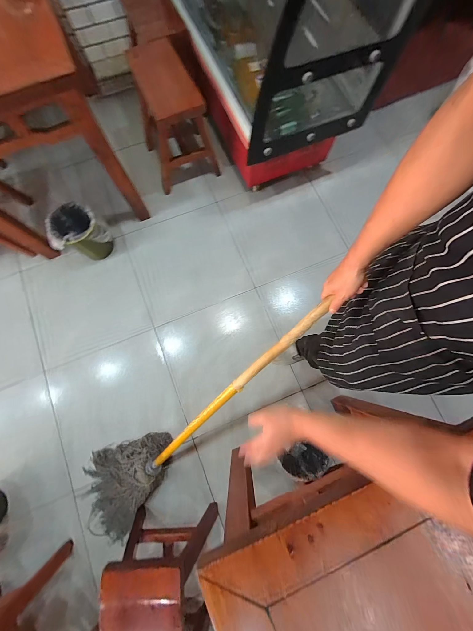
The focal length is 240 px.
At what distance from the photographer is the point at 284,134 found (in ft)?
3.564

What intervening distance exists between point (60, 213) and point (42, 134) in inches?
16.88

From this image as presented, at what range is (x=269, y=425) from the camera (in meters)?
0.445

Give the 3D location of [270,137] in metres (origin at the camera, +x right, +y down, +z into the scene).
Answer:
(0.155, -0.808, 1.080)

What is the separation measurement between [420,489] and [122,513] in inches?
50.82

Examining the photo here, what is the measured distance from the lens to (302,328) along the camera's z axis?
589 mm

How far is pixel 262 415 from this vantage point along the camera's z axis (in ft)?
1.533

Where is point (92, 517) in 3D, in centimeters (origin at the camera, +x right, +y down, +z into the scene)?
(-67.4, 94.5, 111.0)

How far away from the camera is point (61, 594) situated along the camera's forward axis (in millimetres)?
1033

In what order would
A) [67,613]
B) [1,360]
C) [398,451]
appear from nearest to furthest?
1. [398,451]
2. [67,613]
3. [1,360]

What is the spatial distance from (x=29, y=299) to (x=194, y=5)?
182.5cm

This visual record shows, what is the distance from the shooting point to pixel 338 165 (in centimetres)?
152.2

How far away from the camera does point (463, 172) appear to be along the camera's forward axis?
0.992 ft

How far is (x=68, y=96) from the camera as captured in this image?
0.826 metres

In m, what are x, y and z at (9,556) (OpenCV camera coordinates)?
(-1.001, 1.062, 1.045)

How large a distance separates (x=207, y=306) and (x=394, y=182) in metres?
1.058

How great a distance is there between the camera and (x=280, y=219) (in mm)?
1490

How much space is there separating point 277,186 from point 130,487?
5.946ft

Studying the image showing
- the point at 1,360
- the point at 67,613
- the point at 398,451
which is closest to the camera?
the point at 398,451

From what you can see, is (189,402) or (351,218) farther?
(351,218)

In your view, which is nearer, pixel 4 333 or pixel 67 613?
pixel 67 613

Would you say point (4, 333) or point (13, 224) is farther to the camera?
point (4, 333)

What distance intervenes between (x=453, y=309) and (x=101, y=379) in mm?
1433
